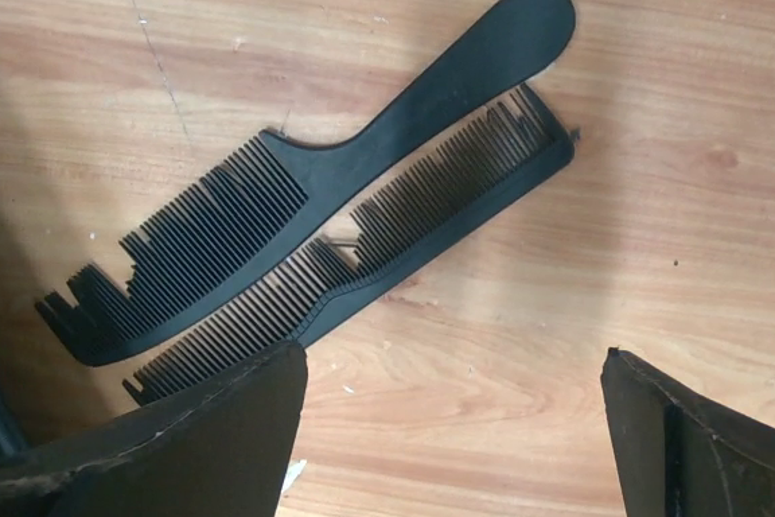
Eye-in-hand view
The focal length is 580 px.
Q: How much farther forward along the approach axis is the black comb at (221, 236) than the fingertips?
A: About 5.2 cm.
Q: how far sideways is the black comb at (221, 236) from the tool tip
A: Left 7.7 cm.
